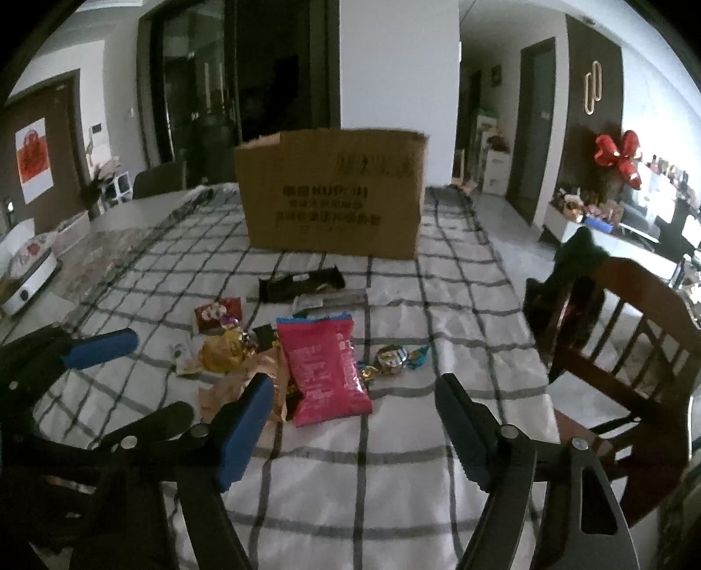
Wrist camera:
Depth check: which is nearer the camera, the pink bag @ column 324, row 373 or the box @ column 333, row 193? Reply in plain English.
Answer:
The pink bag is closer.
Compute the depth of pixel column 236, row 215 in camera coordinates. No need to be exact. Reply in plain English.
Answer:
I'd say 48cm.
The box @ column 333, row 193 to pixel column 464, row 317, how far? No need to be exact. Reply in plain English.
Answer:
Roughly 20cm.
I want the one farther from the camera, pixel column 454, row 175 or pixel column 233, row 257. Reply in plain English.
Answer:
Pixel column 454, row 175 is the more distant one.
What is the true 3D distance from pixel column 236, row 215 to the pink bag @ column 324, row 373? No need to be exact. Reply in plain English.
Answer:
About 44cm.
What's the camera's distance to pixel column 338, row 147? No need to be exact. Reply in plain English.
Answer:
Estimated at 25cm.
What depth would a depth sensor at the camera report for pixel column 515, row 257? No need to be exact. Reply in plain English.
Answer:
I'd estimate 177cm.
